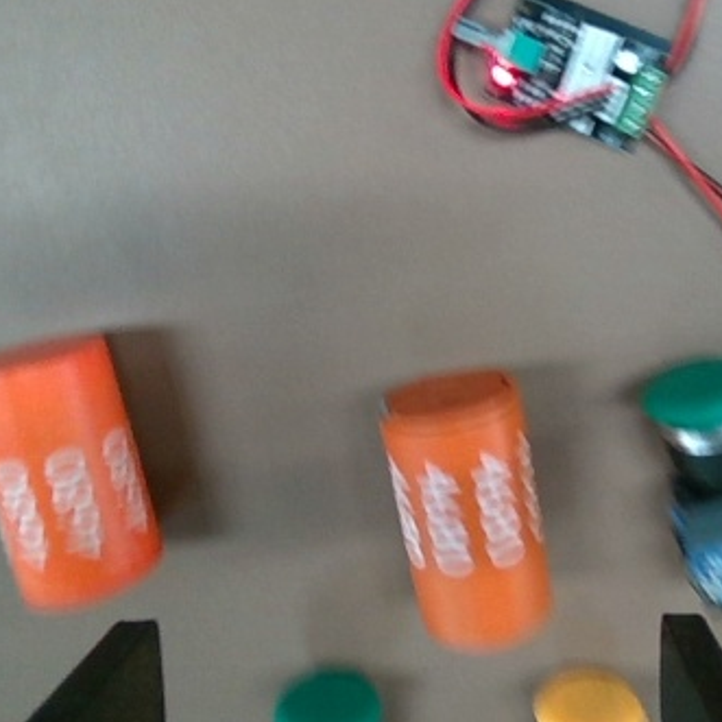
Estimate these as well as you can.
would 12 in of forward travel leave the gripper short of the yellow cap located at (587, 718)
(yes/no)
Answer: no
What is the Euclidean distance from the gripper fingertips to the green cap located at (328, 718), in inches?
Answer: about 6.5 in
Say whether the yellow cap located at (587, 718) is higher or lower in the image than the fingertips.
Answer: lower
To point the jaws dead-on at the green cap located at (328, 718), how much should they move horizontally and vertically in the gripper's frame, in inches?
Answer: left: 1.6 in, then down: 3.7 in
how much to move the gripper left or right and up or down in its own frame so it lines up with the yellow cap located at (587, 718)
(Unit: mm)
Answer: right: 52 mm, then down: 91 mm
